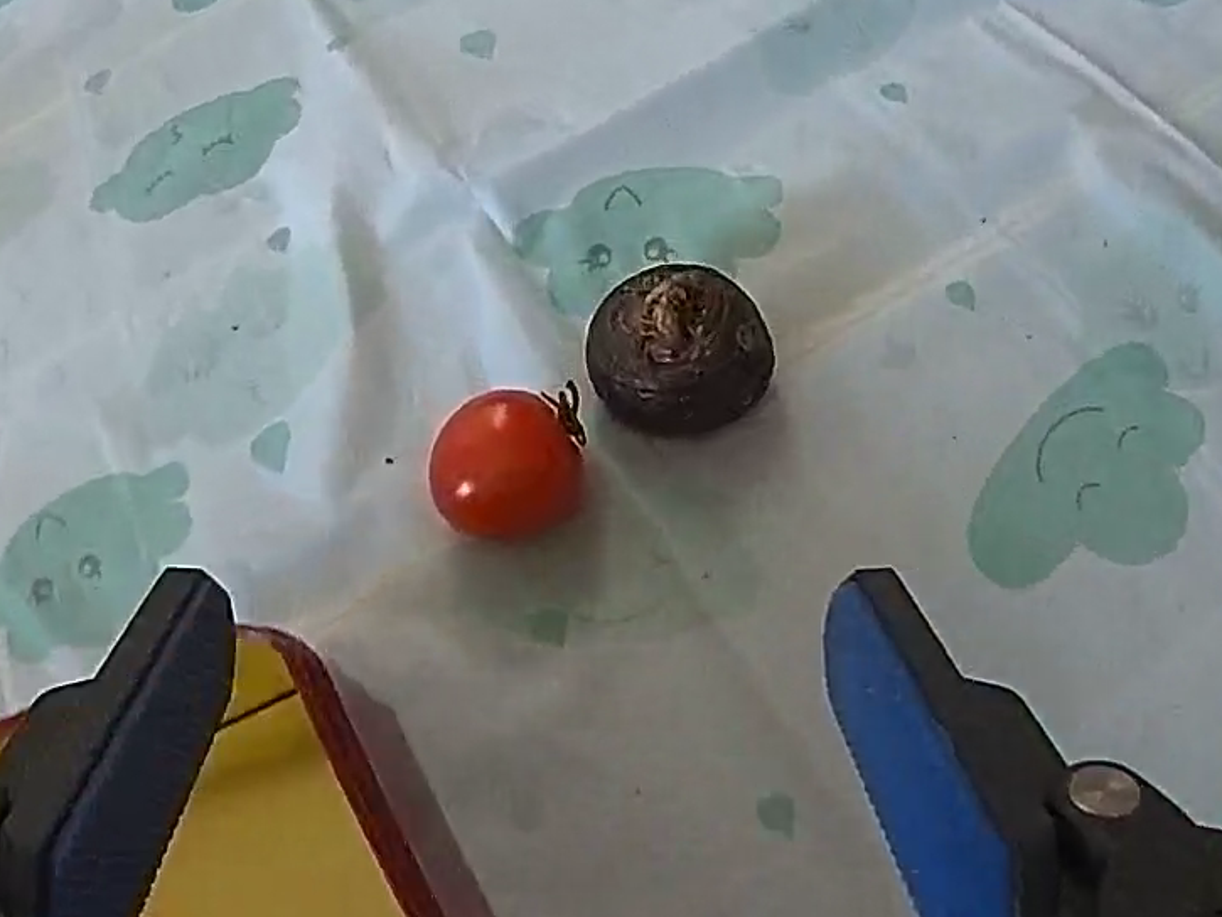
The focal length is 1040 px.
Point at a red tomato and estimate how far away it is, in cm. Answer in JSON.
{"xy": [509, 462], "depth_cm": 20.3}
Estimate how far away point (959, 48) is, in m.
0.273
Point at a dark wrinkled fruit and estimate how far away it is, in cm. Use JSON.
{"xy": [678, 349], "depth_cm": 21.0}
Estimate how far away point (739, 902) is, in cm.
16.9
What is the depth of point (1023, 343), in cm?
22.1
